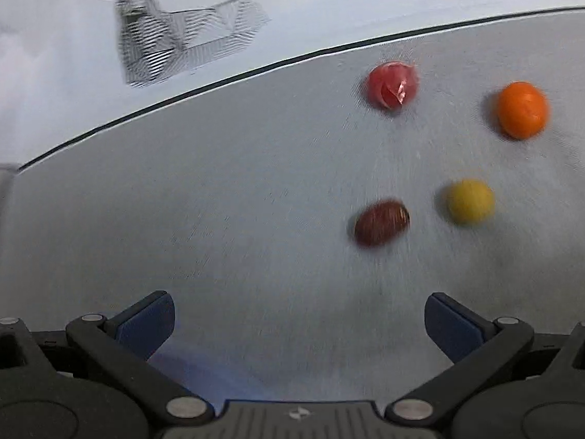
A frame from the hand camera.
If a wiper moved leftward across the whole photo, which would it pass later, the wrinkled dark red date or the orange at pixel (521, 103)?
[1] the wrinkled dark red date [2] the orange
1
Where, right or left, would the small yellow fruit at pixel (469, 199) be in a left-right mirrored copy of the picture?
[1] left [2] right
1
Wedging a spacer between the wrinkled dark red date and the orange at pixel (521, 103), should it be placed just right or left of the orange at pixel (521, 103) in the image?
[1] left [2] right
1
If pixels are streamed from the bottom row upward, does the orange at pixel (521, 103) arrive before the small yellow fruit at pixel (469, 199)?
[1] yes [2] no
2
